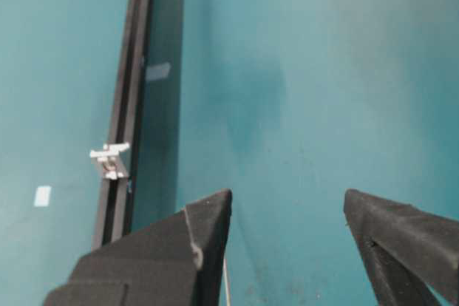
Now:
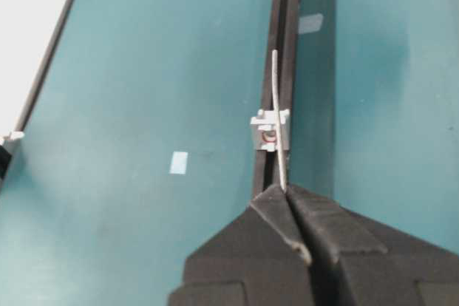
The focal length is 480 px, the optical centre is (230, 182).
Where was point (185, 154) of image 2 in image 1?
[49, 188]
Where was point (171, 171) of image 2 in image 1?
[36, 204]
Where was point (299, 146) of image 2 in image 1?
[145, 176]
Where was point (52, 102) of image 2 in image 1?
out of view
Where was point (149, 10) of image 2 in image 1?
[17, 64]
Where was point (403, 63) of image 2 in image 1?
[233, 102]
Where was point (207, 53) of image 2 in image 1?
[69, 100]
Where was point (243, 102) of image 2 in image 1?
[100, 140]
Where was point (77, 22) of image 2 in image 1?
out of view
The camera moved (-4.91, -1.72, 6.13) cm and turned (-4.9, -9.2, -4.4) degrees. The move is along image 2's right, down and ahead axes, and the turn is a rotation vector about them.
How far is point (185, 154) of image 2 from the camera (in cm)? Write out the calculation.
In image 1: (49, 188)
Lens distortion: small
Without the rotation = (49, 188) rotated by (4.9, 9.2, 4.4) degrees = (134, 137)
Parallax in x = 134 - 185 = -51 px
Pixels from centre = 134 - 230 = -96 px
Depth = (focal length * move right - pixels from centre * move ahead) / parallax = (480 * (-4.91) - (-96) * 6.13) / (-51) = (-2356.8 - (-588.48)) / (-51) = -1768.32 / (-51) = 34.7 cm
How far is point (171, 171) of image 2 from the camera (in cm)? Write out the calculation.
In image 1: (36, 204)
Lens distortion: small
Without the rotation = (36, 204) rotated by (4.9, 9.2, 4.4) degrees = (121, 151)
Parallax in x = 121 - 171 = -50 px
Pixels from centre = 121 - 230 = -109 px
Depth = (focal length * move right - pixels from centre * move ahead) / parallax = (480 * (-4.91) - (-109) * 6.13) / (-50) = (-2356.8 - (-668.17)) / (-50) = -1688.63 / (-50) = 33.8 cm
